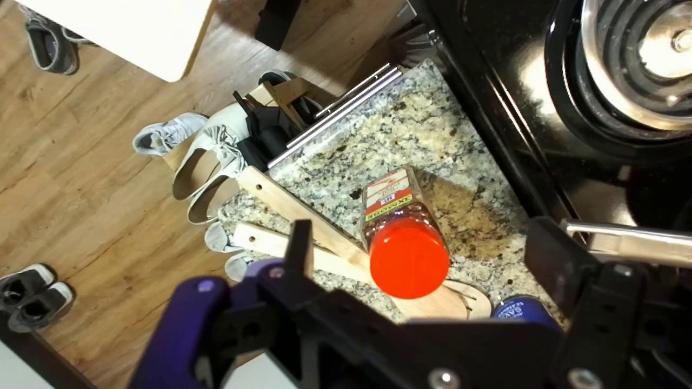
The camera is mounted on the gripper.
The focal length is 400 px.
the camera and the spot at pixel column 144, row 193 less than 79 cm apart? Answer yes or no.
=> no
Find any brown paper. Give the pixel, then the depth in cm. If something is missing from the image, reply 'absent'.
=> absent
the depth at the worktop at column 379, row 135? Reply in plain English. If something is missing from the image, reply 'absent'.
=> Approximately 39.4 cm.
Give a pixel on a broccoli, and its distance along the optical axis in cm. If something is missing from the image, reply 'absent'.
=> absent
